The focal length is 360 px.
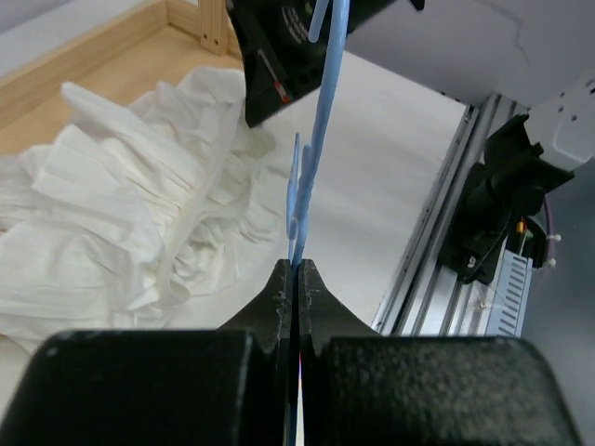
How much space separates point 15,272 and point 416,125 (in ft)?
1.82

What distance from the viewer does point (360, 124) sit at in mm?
575

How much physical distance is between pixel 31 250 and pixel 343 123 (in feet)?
1.44

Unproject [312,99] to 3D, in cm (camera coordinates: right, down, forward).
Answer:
(2.0, -20.4, 58.7)

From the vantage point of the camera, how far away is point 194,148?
393 mm

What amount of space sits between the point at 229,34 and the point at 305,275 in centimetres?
57.8

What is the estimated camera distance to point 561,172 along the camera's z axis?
1.205 feet

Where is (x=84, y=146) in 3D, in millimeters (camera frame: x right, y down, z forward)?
(-204, -75, 340)

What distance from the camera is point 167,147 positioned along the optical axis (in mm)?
363

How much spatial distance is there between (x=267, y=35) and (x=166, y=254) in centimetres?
20.2

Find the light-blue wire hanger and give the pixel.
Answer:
(318, 139)

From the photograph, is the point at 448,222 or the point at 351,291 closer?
the point at 351,291

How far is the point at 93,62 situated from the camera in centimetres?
53.7

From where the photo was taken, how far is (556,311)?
44.9 centimetres

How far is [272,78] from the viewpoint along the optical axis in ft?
1.03

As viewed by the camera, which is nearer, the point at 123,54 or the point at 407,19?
the point at 123,54

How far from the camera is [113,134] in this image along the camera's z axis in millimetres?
358

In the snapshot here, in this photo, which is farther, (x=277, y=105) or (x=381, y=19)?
(x=381, y=19)
